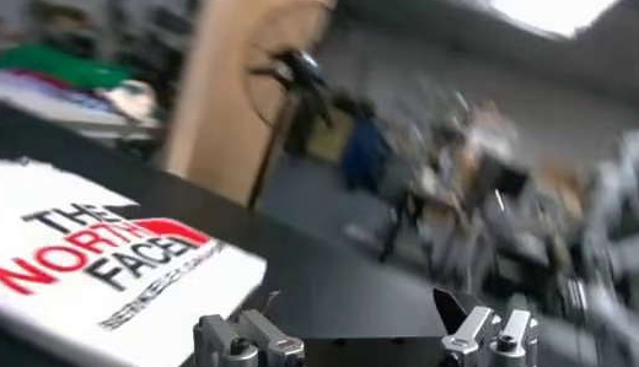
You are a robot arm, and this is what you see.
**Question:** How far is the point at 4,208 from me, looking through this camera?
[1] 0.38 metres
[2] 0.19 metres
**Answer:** [1]

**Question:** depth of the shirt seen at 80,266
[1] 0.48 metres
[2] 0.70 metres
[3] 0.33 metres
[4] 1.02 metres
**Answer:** [3]

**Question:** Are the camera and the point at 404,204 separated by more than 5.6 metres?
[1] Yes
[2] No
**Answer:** [2]

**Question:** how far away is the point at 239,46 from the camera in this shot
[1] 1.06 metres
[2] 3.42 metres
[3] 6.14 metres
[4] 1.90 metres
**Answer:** [4]

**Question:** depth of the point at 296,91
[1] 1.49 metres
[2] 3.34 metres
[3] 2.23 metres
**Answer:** [1]

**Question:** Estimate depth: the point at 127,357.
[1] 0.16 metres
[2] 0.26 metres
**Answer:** [2]

